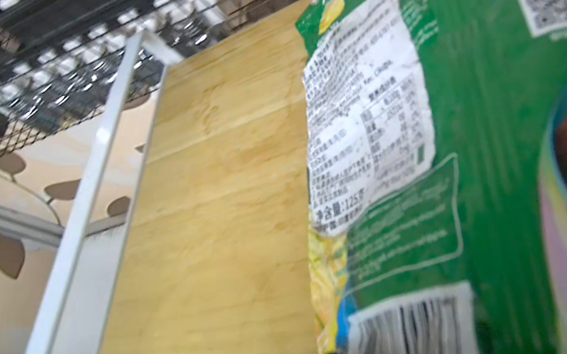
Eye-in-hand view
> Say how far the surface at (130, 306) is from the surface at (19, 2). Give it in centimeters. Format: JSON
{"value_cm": 15.6}
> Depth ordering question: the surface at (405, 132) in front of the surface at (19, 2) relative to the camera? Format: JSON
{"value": true}
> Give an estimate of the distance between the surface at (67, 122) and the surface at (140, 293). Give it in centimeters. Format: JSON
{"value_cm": 19.8}
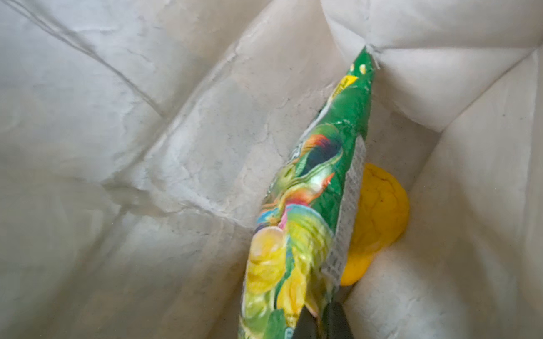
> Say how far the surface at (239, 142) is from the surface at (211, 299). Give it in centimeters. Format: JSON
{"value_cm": 11.9}
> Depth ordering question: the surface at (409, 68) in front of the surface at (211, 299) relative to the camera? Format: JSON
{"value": true}
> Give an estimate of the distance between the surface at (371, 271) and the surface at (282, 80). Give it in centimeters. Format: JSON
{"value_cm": 14.4}
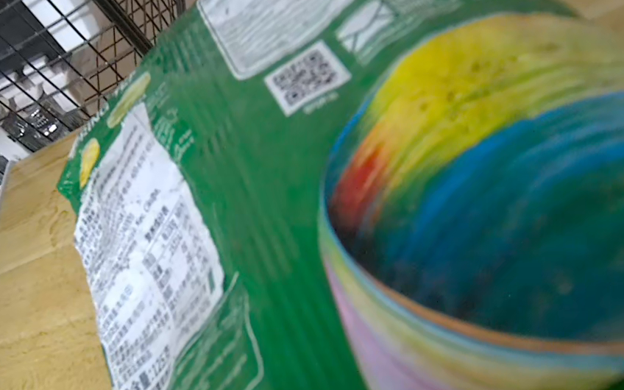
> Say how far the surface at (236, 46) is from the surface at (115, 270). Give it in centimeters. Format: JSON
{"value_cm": 5.5}
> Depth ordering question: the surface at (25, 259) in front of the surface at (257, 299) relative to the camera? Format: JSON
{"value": false}
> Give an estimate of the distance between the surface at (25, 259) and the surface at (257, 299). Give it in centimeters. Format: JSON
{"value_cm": 13.4}
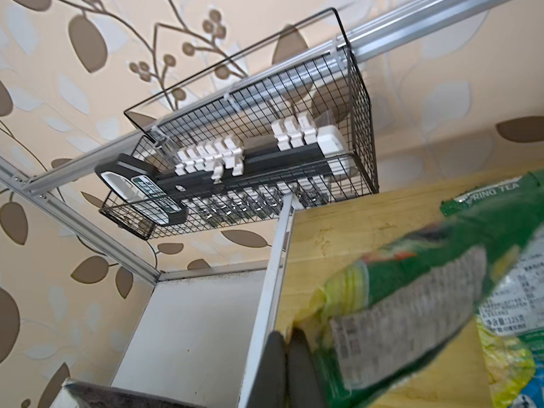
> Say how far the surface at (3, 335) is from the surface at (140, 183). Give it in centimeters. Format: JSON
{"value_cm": 61.6}
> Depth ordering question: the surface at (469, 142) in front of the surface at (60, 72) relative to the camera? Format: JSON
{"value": true}
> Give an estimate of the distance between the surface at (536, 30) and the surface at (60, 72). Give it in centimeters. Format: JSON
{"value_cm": 67.6}
